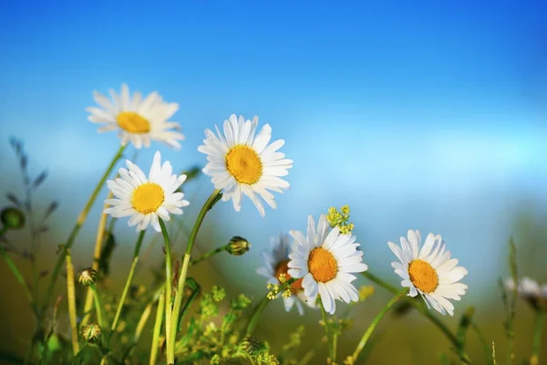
Guess how far the slender plant stem seen at column 185, row 272 is from the lens. (Unit: centimetres)
Answer: 32.7 cm
To grasp the white daisy flower seen at column 245, row 162, what opening width is needed (centimetres)?
Answer: 4.4 cm
Estimate the yellow pollen disc seen at column 243, row 164's real width, not how big it looks in the image. (Unit: centimetres)
Answer: 1.8 cm
So how far away from us is the yellow pollen disc seen at column 243, row 164 in this picture (centimetres)?
Answer: 35.0 cm
Edge to edge, how wide is the slender plant stem seen at column 185, row 272 (centimetres)?
Answer: 0.2 cm
distance camera the white daisy flower seen at column 245, row 162
(Unit: centimetres)
Answer: 35.2 cm
